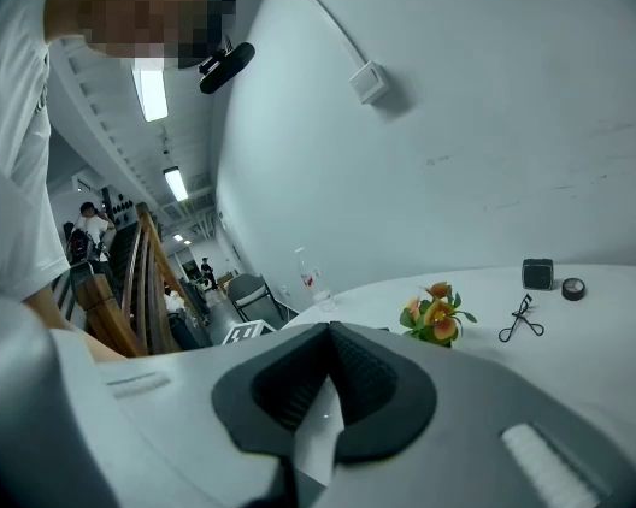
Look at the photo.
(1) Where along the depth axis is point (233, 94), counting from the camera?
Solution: Roughly 3.2 ft.
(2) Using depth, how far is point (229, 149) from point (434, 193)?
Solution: Roughly 6.0 ft.
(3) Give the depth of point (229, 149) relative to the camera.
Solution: Roughly 5.0 ft.
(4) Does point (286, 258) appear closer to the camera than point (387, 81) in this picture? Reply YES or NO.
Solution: NO.
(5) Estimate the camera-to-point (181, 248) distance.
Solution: Roughly 12.6 ft.
